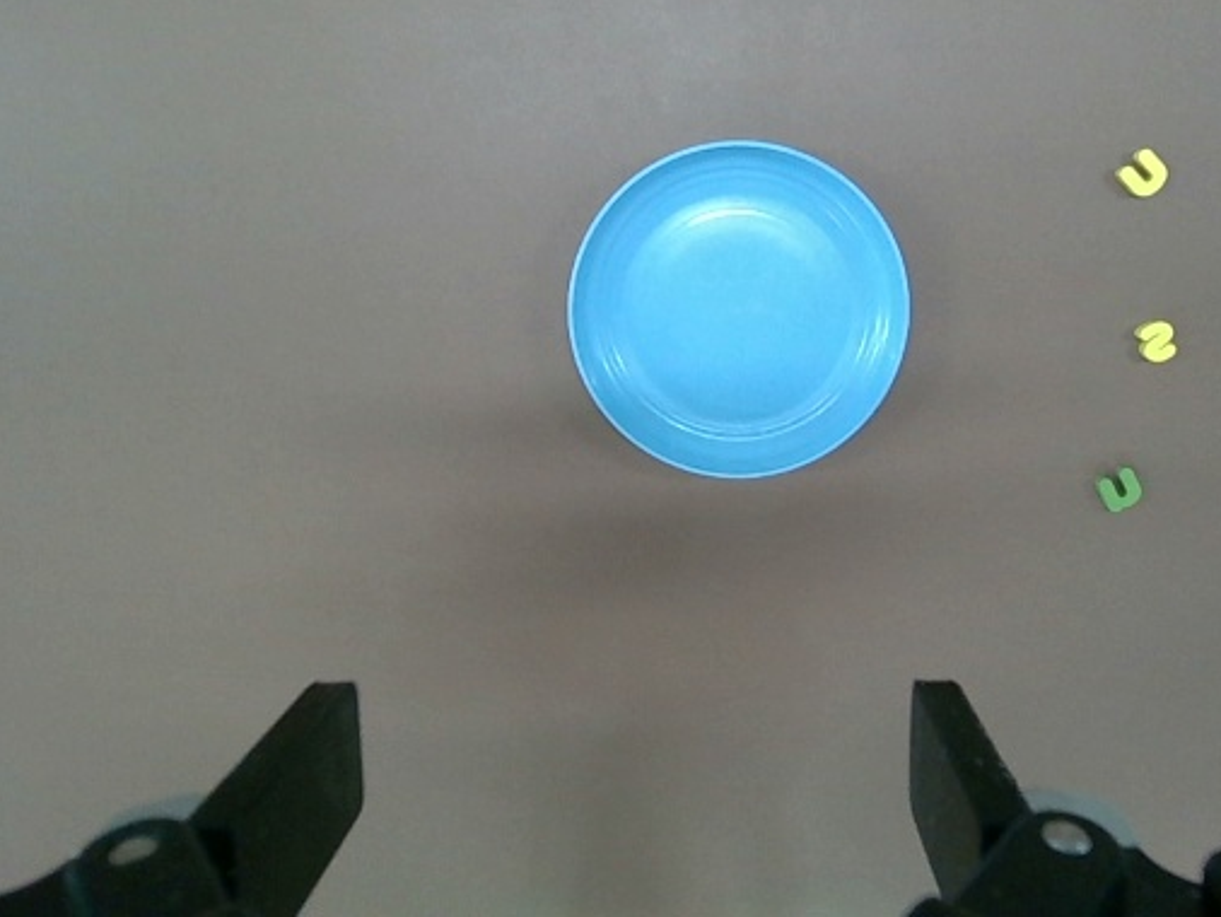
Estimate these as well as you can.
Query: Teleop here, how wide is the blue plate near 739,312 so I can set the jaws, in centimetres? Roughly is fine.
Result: around 20 centimetres
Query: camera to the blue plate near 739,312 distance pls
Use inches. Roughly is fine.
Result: around 22 inches
